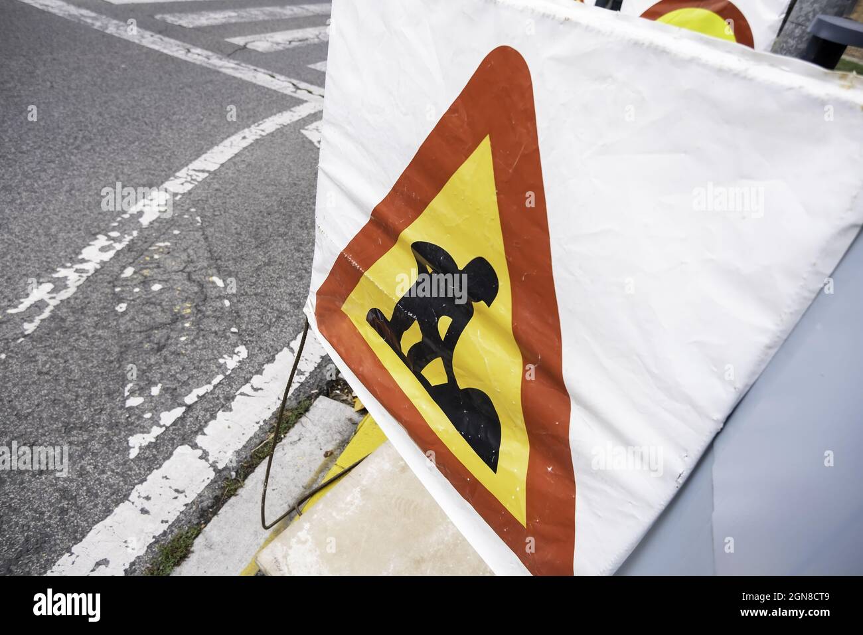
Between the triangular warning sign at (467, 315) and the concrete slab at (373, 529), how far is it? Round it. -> 47cm.
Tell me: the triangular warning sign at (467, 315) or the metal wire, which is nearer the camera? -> The triangular warning sign.
